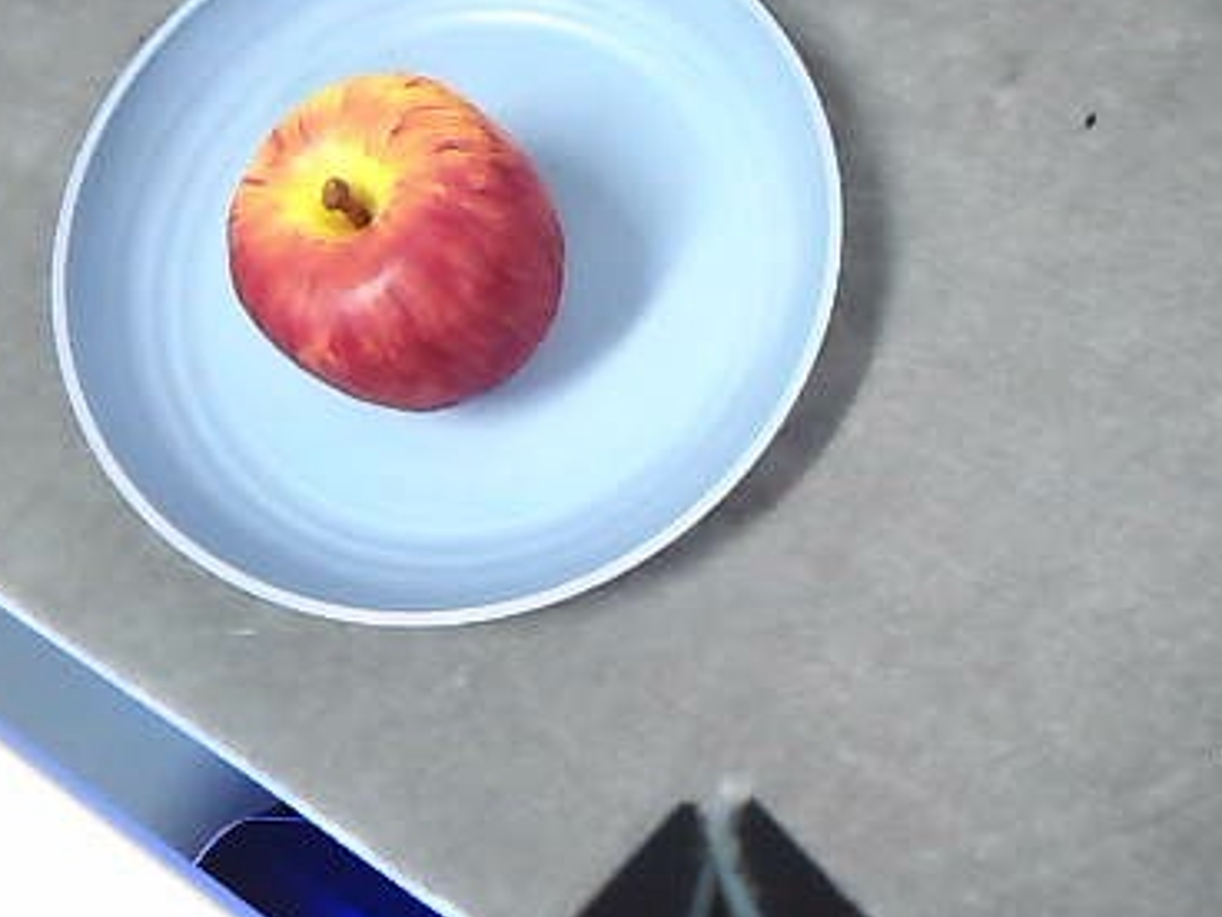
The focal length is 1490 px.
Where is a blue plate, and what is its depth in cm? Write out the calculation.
Location: (669, 323)
Opposite edges: (54, 254), (838, 254)
Apparent span = 838 - 54 = 784 px
Physical span ~ 19.4 cm
Distance from the camera = focal length * physical span / apparent span = 1490 * 19.4 / 784 = 36.9 cm
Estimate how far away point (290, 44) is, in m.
0.40
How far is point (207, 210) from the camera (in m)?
0.39
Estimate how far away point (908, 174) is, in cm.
38.8
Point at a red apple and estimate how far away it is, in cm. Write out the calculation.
Location: (393, 240)
Opposite edges: (265, 138), (532, 352)
Apparent span = sqrt((532 - 265)**2 + (352 - 138)**2) = 342 px
Physical span ~ 7.5 cm
Distance from the camera = focal length * physical span / apparent span = 1490 * 7.5 / 342 = 32.7 cm
